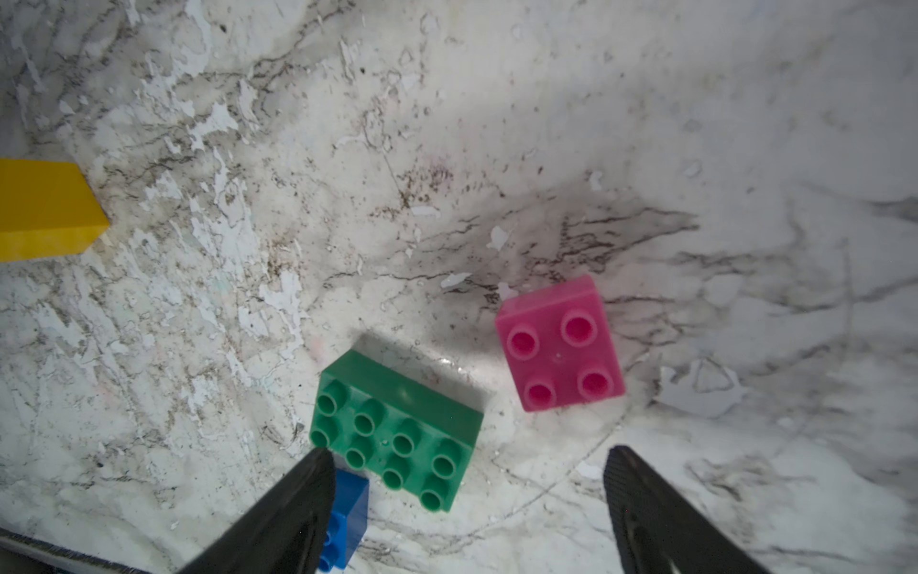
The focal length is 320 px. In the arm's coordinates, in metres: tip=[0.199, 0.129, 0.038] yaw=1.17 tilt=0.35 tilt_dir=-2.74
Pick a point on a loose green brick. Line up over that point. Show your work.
Loose green brick: pixel (397, 432)
Going straight down, the gripper lands at: (485, 400)
Offset right in the picture ≈ -0.027 m
Offset up in the picture ≈ -0.003 m
Picture right, in the arm's axes = (cos(yaw), sin(yaw)) = (cos(1.17), sin(1.17)) = (0.390, 0.921)
Picture up, in the arm's axes = (-sin(yaw), cos(yaw)) = (-0.921, 0.390)
Move = offset right × picture right + offset up × picture up = -0.027 × (0.390, 0.921) + (-0.003) × (-0.921, 0.390) = (-0.008, -0.026) m
New position = tip + move = (0.199, 0.129) + (-0.008, -0.026) = (0.191, 0.103) m
Distance to move = √((-0.008)² + (-0.026)²) = 0.027 m
Lined up before moving (within 0.02 m)? 0.027 ≥ 0.02, so no
